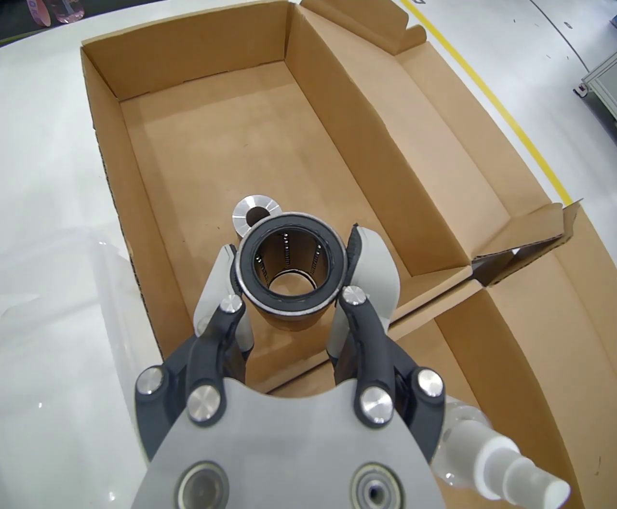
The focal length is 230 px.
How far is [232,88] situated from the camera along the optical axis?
262 millimetres

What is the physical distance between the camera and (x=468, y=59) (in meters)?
1.400

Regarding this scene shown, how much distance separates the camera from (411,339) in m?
0.208

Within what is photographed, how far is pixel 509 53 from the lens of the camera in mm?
1553

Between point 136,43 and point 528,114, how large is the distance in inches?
83.06

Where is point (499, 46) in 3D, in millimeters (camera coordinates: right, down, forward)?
(1551, -1559, 1554)

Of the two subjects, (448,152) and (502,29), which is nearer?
(448,152)

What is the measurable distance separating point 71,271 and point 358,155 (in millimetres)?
285

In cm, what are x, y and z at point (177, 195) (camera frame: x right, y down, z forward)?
(-11.7, -5.1, 22.0)

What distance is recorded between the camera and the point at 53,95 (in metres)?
0.242

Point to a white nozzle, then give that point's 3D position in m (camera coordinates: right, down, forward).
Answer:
[497,458], at (0.080, 0.084, 0.081)

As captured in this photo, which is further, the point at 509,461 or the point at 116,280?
the point at 116,280

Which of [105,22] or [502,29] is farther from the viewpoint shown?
[502,29]

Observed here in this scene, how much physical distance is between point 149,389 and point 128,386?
6.32 inches

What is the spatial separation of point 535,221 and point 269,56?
1.138 feet

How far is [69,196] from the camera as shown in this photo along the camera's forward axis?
0.213m

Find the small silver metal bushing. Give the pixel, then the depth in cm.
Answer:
(255, 212), 17.3 cm

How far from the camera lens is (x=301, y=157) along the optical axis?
246 mm

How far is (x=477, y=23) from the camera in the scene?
1611 millimetres
